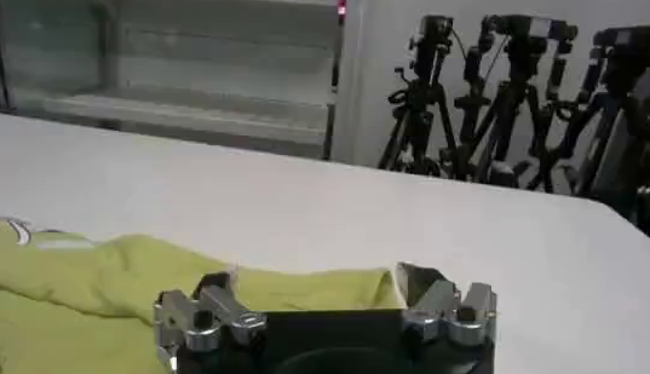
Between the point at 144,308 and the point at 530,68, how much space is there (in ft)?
3.87

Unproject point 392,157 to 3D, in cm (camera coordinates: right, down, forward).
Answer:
(19.9, -8.6, 119.5)

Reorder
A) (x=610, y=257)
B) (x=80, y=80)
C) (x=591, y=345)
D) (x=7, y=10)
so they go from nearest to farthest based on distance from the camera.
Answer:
(x=591, y=345)
(x=610, y=257)
(x=7, y=10)
(x=80, y=80)

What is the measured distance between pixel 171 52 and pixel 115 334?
1.43 metres

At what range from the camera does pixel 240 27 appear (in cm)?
141.5

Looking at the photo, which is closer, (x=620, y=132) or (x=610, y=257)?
(x=610, y=257)

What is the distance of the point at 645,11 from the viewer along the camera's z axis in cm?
139.6

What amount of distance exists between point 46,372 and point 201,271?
0.418 ft

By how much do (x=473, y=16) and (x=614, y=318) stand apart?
136.5 cm

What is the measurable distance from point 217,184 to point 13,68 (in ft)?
3.36

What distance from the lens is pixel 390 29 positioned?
1.48m

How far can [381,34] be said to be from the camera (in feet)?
4.88

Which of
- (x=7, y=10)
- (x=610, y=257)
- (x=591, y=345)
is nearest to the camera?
(x=591, y=345)

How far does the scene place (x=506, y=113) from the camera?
117.3cm

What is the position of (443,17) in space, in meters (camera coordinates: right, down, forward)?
(0.299, -0.428, 1.023)

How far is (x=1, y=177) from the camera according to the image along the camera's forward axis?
0.47 m

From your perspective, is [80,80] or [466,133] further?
[80,80]

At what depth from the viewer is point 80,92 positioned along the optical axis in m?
1.38

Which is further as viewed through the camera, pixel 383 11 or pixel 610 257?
pixel 383 11

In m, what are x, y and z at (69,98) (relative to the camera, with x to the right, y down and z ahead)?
(-0.843, -0.291, 1.289)

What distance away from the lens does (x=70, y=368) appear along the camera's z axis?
0.22 metres

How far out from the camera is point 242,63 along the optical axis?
1454mm

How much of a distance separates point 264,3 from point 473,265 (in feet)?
4.18
